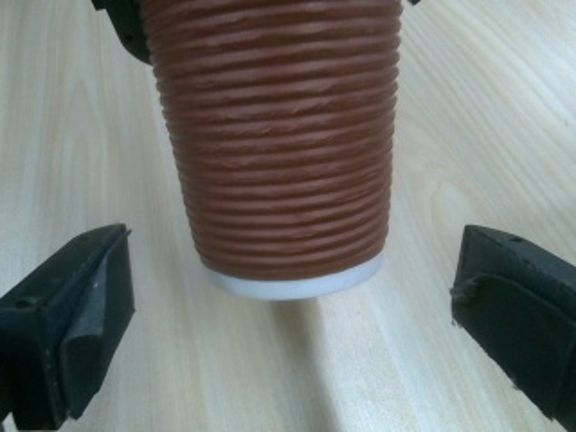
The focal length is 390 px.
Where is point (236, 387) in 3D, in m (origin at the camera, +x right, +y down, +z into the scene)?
(-0.021, 0.070, 0.159)

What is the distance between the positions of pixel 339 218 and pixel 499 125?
20.0 cm

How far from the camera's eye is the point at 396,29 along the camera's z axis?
0.325 ft

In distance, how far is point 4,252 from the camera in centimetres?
17.7

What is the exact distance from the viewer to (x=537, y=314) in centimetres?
7.4

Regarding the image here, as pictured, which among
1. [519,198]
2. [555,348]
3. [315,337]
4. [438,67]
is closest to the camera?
[555,348]

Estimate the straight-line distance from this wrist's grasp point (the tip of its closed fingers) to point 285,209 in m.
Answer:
0.019

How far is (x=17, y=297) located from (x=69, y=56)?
9.90 inches

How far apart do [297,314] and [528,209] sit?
0.457 feet

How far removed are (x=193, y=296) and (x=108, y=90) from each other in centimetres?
14.9

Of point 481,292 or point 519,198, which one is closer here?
point 481,292

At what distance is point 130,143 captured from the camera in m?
0.219

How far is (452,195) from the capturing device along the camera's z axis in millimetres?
220

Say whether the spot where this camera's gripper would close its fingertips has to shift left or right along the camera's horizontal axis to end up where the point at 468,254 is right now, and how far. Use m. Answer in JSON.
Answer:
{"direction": "right", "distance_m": 0.042}

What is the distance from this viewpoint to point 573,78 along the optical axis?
281mm

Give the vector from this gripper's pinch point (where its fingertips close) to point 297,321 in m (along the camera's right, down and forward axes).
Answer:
(0.005, 0.040, 0.063)

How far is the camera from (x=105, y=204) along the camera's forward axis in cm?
19.7

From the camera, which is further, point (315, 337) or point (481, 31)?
point (481, 31)

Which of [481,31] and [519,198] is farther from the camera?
[481,31]

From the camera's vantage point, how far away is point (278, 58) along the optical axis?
84 millimetres

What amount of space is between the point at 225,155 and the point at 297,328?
105 mm

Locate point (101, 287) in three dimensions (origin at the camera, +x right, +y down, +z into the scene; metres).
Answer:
(-0.036, 0.014, 0.073)

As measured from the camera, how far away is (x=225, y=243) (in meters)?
0.103

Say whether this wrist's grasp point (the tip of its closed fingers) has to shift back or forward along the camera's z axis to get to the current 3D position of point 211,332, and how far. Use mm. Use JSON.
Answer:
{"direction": "forward", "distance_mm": 56}

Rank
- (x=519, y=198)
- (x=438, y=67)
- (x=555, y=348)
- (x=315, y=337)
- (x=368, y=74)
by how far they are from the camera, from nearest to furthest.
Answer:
(x=555, y=348) < (x=368, y=74) < (x=315, y=337) < (x=519, y=198) < (x=438, y=67)

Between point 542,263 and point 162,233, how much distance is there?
159mm

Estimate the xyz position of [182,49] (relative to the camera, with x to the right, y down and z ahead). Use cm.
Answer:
(-2.4, -3.8, 8.7)
